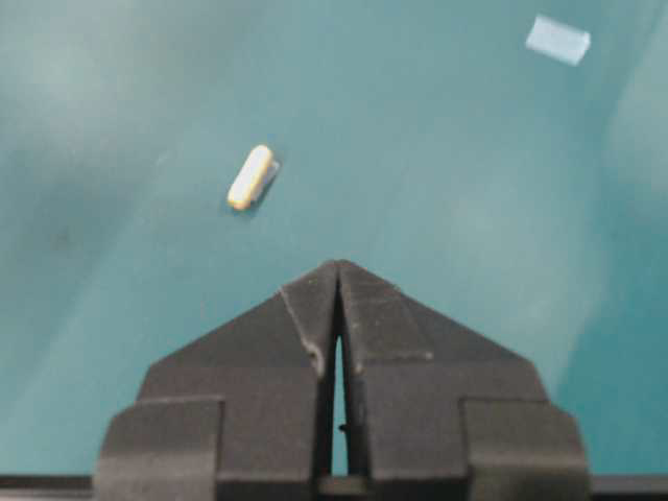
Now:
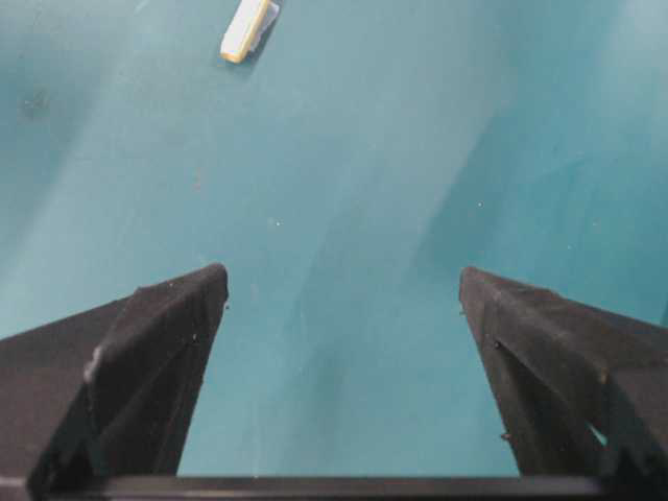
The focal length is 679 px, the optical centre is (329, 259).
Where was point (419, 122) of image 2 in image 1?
[399, 263]
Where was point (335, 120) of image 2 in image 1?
[326, 259]
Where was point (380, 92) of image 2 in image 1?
[365, 236]
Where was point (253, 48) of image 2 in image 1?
[255, 198]
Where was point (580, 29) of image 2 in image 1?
[536, 188]
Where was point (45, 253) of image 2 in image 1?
[58, 372]
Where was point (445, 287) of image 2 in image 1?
hidden
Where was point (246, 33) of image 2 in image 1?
[250, 186]
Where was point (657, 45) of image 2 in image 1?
[603, 202]
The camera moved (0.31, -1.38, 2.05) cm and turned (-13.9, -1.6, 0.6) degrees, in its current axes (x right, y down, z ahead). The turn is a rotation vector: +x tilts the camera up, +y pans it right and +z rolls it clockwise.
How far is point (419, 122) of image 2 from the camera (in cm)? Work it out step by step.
In image 1: (399, 263)
Lens distortion: small
With the camera's turn undone = (399, 263) rotated by (13.9, 1.6, -0.6) degrees = (420, 94)
Shift in y = 94 - 122 = -28 px
Pixels from centre = 94 - 259 = -165 px
Depth = (focal length * move down - pixels from centre * move ahead) / shift = (679 * (-1.38) - (-165) * 2.05) / (-28) = (-937.02 - (-338.25)) / (-28) = -598.77 / (-28) = 21.4 cm
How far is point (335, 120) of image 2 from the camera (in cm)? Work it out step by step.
In image 1: (326, 259)
Lens distortion: small
With the camera's turn undone = (326, 259) rotated by (13.9, 1.6, -0.6) degrees = (344, 91)
Shift in y = 91 - 120 = -29 px
Pixels from centre = 91 - 259 = -168 px
Depth = (focal length * move down - pixels from centre * move ahead) / shift = (679 * (-1.38) - (-168) * 2.05) / (-29) = (-937.02 - (-344.4)) / (-29) = -592.62 / (-29) = 20.4 cm
